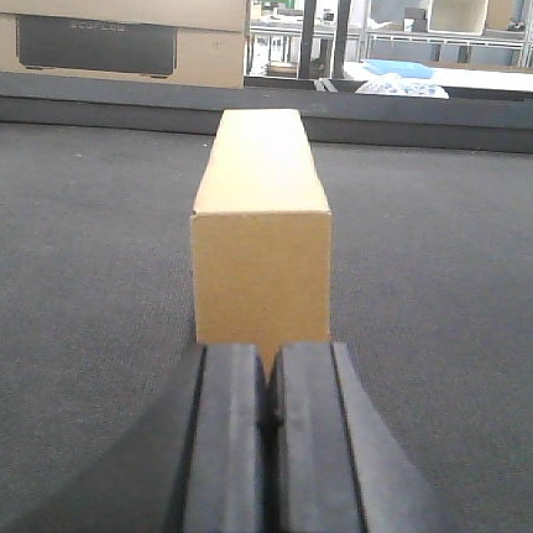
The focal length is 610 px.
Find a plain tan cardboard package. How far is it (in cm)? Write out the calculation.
Pixel: (261, 220)
Edges: (192, 241), (330, 241)
Size in the image = 330 - 192 = 138 px
Actual size ≈ 5.1 cm
Distance from the camera = focal length × actual size / size in the image = 610 × 5.1 / 138 = 22.5 cm
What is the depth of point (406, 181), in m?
0.817
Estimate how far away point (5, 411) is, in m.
0.342
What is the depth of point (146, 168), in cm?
79.0
